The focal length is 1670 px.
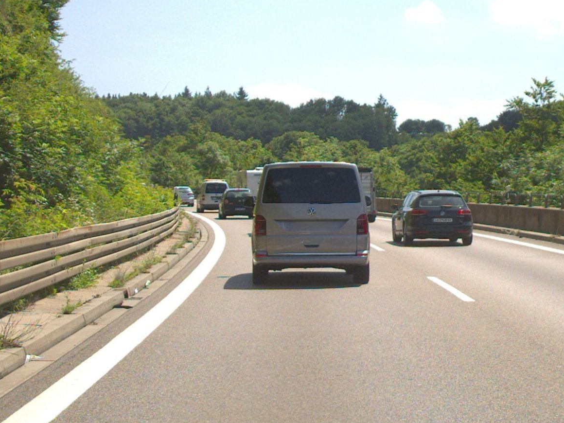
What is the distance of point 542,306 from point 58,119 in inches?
743

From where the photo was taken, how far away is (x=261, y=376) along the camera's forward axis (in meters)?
13.6

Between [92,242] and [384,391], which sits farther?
[92,242]

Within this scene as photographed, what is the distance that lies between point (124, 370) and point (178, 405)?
230 cm

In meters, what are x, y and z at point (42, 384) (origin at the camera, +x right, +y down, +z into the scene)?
(-1.88, 1.35, 13.15)

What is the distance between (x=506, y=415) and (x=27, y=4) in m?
47.5

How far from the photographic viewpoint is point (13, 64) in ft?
126

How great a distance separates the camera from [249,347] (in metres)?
16.1

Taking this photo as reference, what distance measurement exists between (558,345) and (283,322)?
374cm

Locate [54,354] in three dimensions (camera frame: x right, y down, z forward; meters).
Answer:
(-2.11, 1.32, 15.56)

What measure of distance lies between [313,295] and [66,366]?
940 cm

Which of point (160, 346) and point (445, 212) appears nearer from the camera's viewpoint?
point (160, 346)

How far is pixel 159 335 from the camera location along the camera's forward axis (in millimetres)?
17341

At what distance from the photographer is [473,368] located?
14.1m

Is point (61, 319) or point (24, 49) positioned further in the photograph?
point (24, 49)

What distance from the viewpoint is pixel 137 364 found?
14653mm

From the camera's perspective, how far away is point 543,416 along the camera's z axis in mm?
11151

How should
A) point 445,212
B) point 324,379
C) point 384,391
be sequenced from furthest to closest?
1. point 445,212
2. point 324,379
3. point 384,391

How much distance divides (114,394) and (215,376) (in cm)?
126

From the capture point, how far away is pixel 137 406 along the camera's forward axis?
11798mm

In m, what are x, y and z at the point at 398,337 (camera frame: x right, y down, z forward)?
(1.20, 1.29, 17.19)

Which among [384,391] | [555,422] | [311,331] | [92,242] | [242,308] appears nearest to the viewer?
[555,422]

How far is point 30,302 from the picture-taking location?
18.5 metres
